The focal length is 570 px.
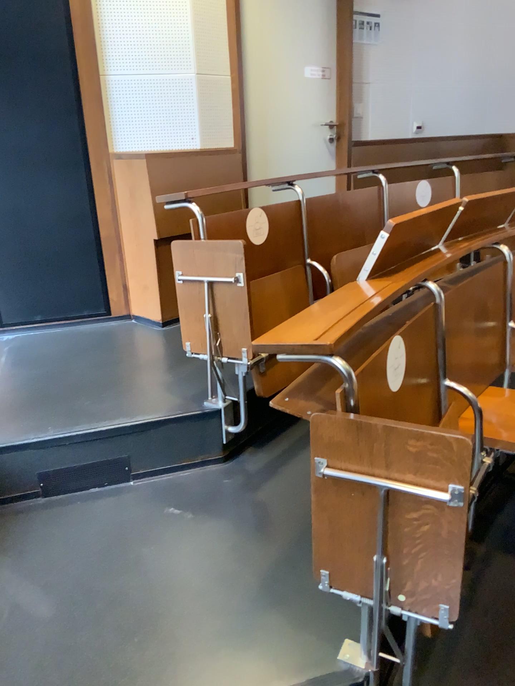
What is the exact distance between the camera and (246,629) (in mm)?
1403

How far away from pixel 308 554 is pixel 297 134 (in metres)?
2.77

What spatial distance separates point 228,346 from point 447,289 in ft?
2.46

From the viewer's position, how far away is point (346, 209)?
8.88 feet

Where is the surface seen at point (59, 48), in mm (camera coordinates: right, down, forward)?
(-939, -1368, 2709)

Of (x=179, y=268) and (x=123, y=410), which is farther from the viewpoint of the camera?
(x=123, y=410)

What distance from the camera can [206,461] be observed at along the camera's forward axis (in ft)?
7.06

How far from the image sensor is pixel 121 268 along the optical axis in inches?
121

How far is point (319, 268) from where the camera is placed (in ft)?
7.57

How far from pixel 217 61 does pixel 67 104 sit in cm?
83

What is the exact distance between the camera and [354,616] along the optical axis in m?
1.40

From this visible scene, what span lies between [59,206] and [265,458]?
67.7 inches

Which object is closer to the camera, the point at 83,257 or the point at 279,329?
the point at 279,329

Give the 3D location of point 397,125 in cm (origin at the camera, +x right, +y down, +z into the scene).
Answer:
(101, -150, 408)

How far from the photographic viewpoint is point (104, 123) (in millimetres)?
2867

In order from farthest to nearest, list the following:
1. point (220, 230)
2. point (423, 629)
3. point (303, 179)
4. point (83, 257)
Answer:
1. point (303, 179)
2. point (83, 257)
3. point (220, 230)
4. point (423, 629)

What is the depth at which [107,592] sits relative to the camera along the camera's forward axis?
1.55m

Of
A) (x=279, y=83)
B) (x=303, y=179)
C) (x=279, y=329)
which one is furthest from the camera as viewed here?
(x=303, y=179)

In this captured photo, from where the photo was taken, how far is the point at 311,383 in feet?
4.07

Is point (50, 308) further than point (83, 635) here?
Yes

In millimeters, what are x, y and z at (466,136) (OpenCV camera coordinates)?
(1639, -1550, 4434)

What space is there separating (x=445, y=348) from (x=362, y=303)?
67 cm

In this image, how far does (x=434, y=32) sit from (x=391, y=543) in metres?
4.05
